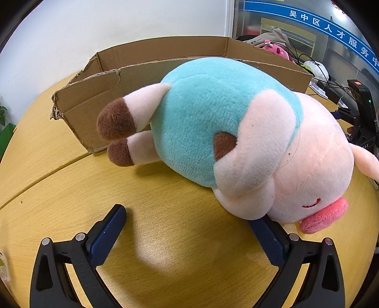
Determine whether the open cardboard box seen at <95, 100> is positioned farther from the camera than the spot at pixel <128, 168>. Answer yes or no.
no
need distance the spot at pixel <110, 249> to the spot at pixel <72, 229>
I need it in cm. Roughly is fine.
Looks like 7cm.
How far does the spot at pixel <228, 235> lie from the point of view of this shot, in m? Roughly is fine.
I'd estimate 0.11m.
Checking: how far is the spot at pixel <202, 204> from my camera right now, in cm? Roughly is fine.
That's 12cm.
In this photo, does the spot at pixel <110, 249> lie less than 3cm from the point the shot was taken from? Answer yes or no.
no
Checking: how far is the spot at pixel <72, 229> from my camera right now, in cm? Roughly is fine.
The depth is 10cm.
